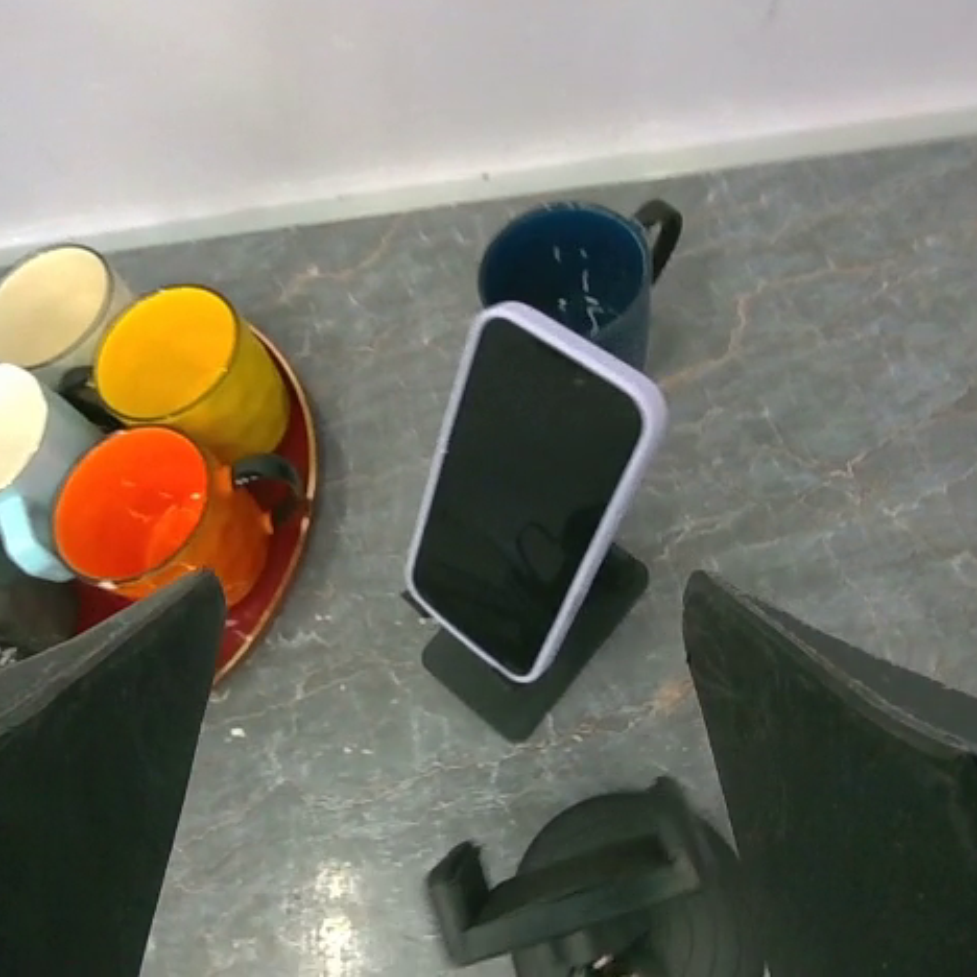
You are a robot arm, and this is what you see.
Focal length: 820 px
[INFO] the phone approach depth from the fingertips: 10.9cm
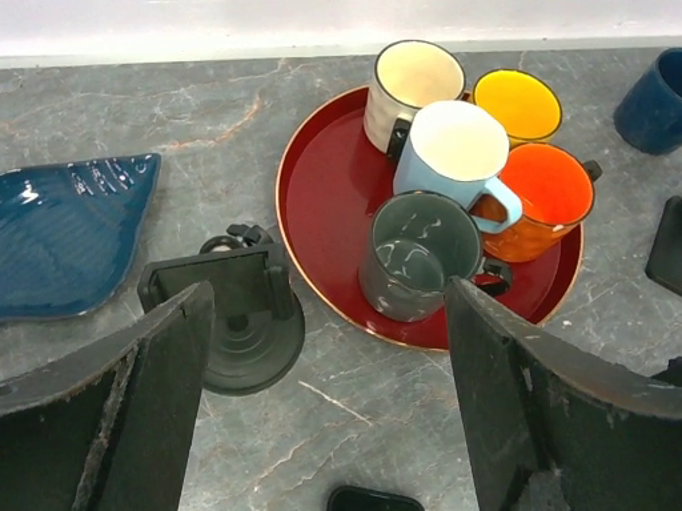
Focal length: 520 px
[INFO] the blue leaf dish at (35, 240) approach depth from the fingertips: 19.8cm
